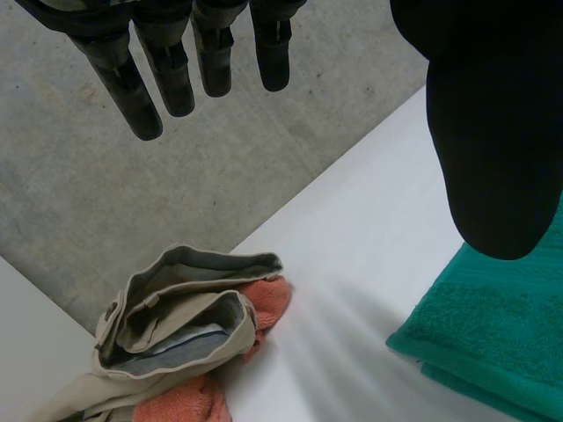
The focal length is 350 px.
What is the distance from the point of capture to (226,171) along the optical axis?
0.719 m

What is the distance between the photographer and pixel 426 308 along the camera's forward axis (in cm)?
24.5

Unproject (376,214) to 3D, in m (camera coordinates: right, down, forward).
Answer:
(0.114, 0.000, 0.417)

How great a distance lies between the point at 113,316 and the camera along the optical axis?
29.6 centimetres

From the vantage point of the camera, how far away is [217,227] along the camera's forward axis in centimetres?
73.1

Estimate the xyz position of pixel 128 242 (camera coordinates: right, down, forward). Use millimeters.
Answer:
(-308, 57, 691)

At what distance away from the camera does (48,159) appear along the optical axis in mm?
635

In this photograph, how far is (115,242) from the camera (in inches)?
26.98

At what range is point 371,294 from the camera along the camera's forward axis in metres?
0.304

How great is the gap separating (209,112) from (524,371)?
65.2 cm

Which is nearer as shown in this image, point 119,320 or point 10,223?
point 119,320

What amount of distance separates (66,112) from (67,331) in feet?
1.327

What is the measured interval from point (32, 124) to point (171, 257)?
1.575 feet

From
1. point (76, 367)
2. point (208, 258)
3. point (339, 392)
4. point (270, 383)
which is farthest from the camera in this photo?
point (76, 367)

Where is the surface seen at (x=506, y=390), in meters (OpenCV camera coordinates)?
(0.110, 0.087, 0.168)

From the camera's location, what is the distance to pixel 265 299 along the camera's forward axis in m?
0.362

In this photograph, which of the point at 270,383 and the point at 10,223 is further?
the point at 10,223

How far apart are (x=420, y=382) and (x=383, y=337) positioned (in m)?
0.050

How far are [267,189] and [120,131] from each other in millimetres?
310

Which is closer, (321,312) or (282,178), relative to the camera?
(321,312)

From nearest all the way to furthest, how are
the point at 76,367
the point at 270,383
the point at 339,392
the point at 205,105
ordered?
the point at 339,392 < the point at 270,383 < the point at 76,367 < the point at 205,105

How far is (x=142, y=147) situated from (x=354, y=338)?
56.5 cm

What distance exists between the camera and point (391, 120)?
73.6 cm
